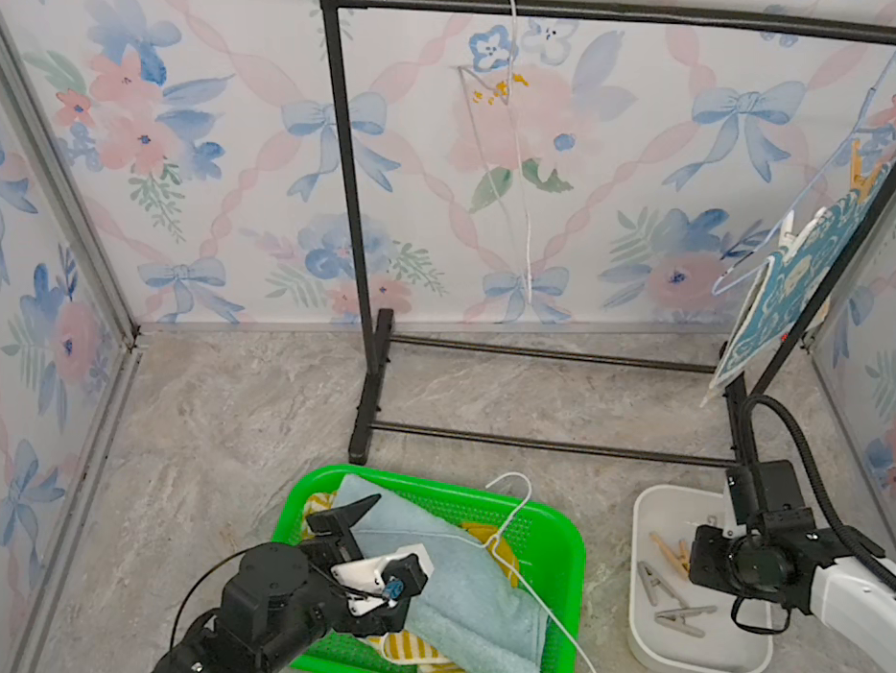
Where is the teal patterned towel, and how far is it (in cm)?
(786, 281), 84.0 cm
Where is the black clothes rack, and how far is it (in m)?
(742, 459), 1.055 m
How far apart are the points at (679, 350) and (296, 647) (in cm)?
84.6
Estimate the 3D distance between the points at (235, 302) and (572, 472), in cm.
63.8
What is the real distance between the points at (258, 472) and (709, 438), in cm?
68.4
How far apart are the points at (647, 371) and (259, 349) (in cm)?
64.8
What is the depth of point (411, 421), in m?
1.128
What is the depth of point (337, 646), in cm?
88.4
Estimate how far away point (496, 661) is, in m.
0.771
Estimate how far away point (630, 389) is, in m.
1.158
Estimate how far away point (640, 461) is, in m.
1.060
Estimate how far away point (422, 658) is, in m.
0.839
